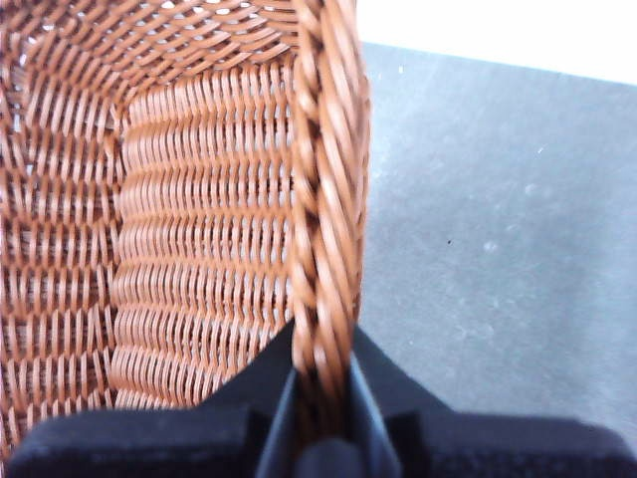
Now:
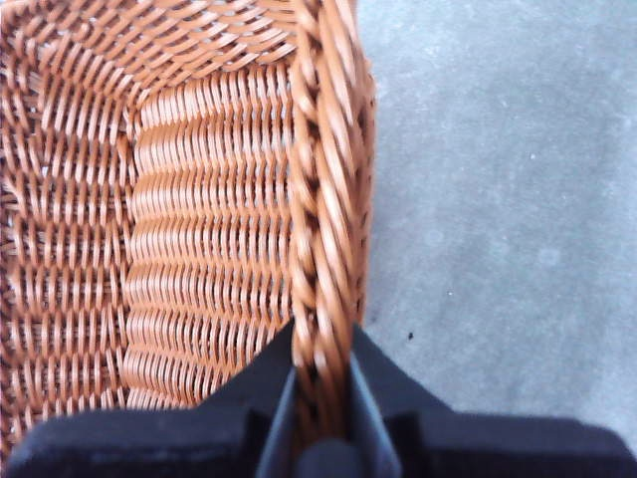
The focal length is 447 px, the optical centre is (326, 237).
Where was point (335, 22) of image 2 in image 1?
moved
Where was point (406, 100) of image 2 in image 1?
hidden
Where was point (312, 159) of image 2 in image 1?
moved
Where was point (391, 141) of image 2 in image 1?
hidden
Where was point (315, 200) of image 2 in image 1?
moved
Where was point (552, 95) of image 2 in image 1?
[427, 303]
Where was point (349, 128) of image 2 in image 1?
moved
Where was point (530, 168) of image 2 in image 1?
[409, 349]
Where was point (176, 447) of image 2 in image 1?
on the gripper
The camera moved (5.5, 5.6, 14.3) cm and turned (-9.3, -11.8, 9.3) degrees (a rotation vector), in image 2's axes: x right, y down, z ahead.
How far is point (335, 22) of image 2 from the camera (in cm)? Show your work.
Same point in image 1: it moved, so can't triangulate
Estimated depth ~ 9.9 cm
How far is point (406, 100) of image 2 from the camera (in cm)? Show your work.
Same point in image 1: hidden, so can't triangulate
Estimated depth ~ 31.0 cm
